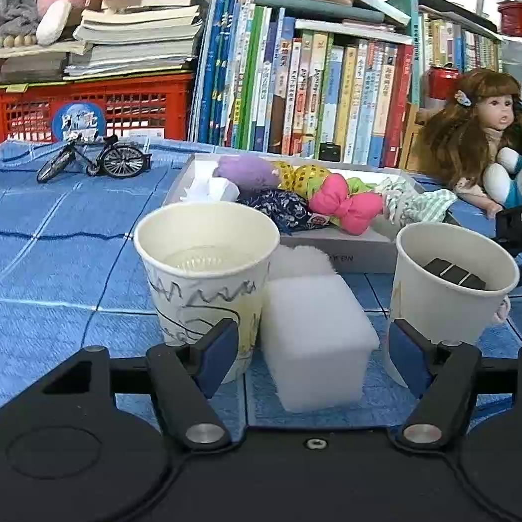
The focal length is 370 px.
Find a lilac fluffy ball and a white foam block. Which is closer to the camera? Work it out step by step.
Lilac fluffy ball: at (250, 172), depth ≈ 37.1 cm
White foam block: at (319, 338), depth ≈ 17.8 cm
Compare the depths: 17.8 < 37.1
Answer: white foam block
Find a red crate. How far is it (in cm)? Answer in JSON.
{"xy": [521, 19], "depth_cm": 60.8}
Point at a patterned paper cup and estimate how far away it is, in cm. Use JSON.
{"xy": [206, 255], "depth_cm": 22.0}
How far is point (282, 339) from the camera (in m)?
0.179
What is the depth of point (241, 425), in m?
0.182
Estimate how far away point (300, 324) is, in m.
0.186
